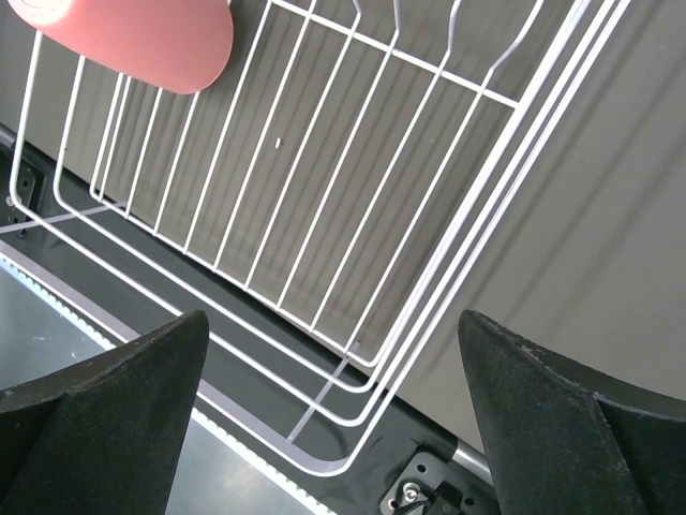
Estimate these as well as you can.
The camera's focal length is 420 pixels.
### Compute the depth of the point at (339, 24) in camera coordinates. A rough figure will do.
Roughly 11 inches from the viewpoint.

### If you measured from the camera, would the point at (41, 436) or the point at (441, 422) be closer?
Closer: the point at (41, 436)

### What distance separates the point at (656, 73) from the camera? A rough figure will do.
Somewhere near 9 inches.

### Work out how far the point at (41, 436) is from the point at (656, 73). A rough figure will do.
~12 inches

